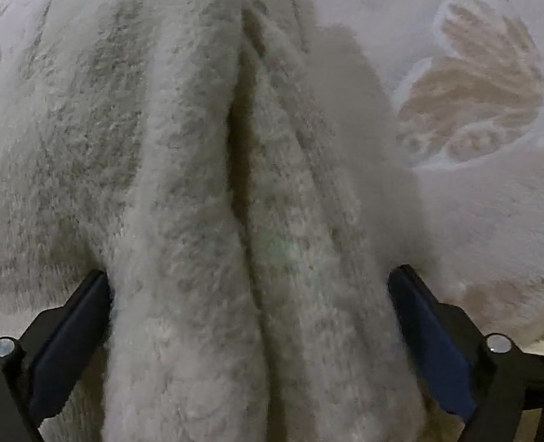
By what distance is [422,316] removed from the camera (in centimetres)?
8.9

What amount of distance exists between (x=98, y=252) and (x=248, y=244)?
0.160 ft

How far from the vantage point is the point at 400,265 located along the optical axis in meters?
0.11

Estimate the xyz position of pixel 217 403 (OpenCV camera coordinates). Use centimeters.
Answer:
(-1.2, 4.4, 7.8)

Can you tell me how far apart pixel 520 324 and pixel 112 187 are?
0.13m

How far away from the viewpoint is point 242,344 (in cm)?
8.6

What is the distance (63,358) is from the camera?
0.08 meters

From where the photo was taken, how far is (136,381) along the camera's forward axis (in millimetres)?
83

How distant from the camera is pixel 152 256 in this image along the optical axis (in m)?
0.09

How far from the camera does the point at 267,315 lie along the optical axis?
9.3 cm

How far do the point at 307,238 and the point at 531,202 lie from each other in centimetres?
7.5

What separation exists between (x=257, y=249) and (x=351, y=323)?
32mm

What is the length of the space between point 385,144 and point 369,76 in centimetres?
2.7

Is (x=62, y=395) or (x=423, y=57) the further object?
(x=423, y=57)

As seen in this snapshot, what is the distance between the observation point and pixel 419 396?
96 millimetres

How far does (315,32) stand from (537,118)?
0.09m

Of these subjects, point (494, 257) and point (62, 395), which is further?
point (494, 257)

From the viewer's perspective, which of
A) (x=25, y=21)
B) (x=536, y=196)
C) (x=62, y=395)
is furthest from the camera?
(x=25, y=21)

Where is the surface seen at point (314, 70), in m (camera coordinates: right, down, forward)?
(0.017, -0.057, 0.129)

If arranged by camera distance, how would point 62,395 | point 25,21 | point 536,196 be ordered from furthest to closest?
point 25,21 → point 536,196 → point 62,395

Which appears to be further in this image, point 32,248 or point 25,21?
point 25,21

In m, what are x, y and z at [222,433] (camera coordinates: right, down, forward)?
(-0.011, 0.052, 0.076)

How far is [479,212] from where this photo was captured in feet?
0.34
